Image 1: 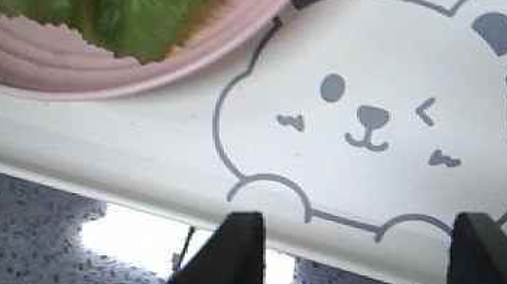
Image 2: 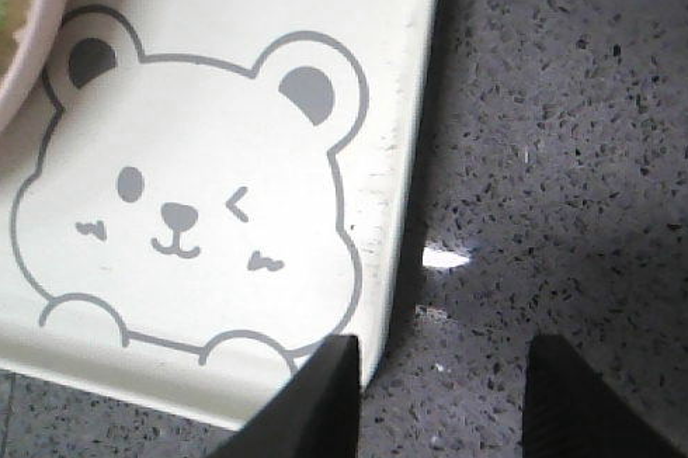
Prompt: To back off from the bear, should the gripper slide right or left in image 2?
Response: right

